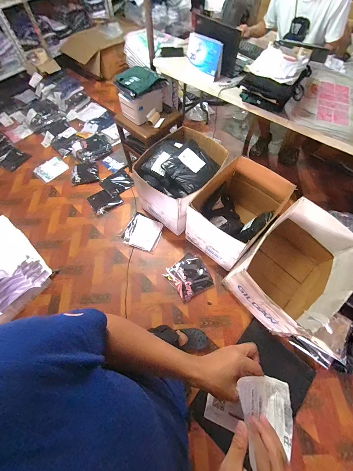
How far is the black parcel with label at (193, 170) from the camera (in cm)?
122.2
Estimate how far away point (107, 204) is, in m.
1.675
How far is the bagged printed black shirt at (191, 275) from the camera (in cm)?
138.8
